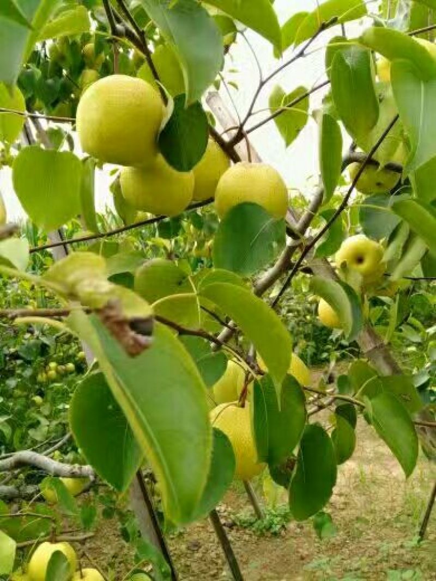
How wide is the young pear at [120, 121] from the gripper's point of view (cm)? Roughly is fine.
~7cm.
